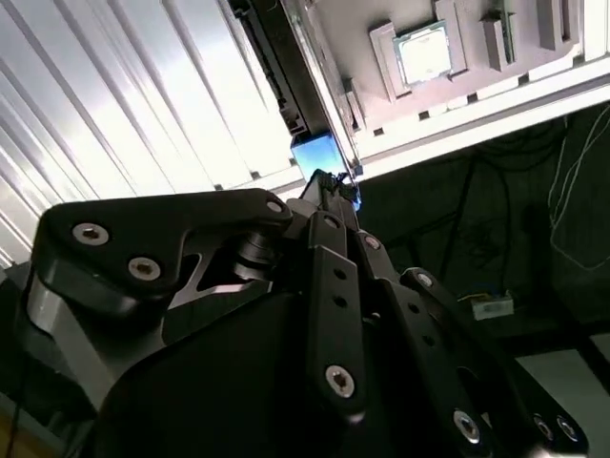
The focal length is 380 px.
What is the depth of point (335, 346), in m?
0.071
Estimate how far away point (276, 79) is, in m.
0.160
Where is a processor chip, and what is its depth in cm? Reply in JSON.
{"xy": [422, 50], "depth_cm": 27.0}
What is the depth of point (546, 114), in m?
0.307
